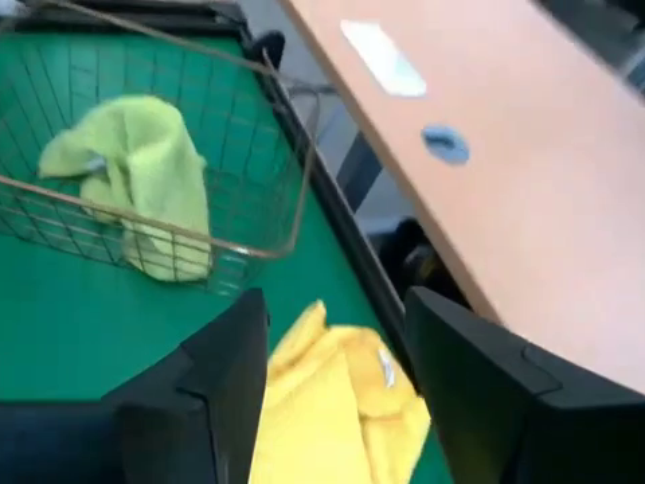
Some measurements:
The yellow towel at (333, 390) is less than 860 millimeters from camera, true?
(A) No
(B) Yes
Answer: (B)
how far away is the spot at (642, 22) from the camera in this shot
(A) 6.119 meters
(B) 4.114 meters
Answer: (B)
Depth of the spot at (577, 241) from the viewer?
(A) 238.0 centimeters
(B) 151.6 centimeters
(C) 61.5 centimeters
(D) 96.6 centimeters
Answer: (C)
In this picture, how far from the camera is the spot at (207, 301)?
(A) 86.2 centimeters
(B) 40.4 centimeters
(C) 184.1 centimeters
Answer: (B)
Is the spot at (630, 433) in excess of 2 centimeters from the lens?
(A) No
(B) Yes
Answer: (B)
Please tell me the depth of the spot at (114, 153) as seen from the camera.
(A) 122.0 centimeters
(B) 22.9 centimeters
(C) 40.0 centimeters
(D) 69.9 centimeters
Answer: (C)
